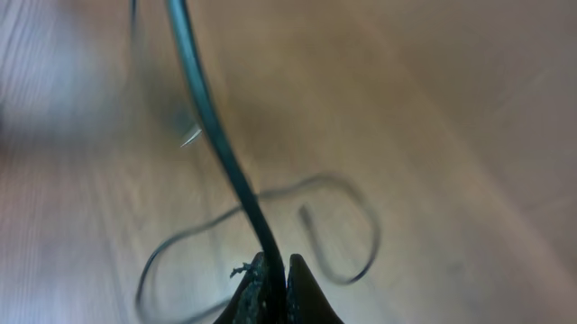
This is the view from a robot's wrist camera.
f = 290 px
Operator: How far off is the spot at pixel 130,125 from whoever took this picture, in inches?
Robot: ~18.6 in.
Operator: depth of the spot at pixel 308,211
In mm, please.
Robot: ~418 mm.
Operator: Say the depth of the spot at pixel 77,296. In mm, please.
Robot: ~339 mm.
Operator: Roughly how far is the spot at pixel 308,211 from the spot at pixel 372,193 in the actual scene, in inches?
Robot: ~4.1 in.
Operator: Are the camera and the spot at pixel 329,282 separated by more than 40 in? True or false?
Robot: False.
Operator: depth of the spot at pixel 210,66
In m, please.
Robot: ~0.559 m.
